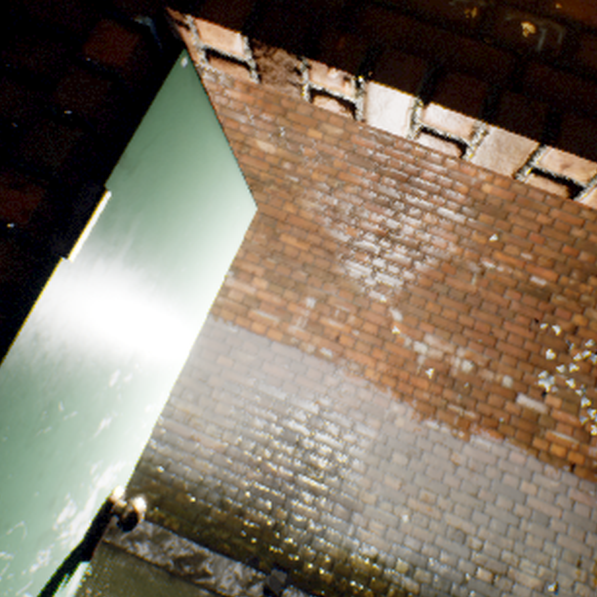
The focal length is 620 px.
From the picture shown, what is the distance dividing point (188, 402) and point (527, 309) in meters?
3.11

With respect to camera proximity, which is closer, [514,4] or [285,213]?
[514,4]

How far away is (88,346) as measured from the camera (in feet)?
4.61

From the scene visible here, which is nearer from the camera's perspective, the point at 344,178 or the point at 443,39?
the point at 443,39

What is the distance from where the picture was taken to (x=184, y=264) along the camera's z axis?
175 cm

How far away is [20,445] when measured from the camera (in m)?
1.32

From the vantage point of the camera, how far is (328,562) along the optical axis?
18.4 ft

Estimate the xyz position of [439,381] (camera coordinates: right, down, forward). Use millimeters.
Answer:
(1275, 693, 5700)

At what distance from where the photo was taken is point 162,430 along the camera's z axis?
19.2ft

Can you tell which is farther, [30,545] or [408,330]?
[408,330]

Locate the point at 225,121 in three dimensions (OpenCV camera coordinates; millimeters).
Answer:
(-679, -1668, 5739)

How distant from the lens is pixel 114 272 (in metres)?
1.36

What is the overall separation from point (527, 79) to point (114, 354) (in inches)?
43.5

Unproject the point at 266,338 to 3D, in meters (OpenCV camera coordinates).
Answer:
(-0.26, 0.31, 5.88)

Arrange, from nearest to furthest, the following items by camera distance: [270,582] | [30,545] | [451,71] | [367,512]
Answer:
[451,71] → [30,545] → [270,582] → [367,512]

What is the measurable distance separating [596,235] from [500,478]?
223cm

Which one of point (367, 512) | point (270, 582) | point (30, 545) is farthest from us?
point (367, 512)

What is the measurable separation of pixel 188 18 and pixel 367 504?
5092 mm

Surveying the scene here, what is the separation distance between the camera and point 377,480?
5.65 meters

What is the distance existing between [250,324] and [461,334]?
191 centimetres

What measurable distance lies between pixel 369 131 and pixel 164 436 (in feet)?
10.3

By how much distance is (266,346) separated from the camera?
5869 millimetres

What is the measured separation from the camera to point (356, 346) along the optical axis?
19.0ft
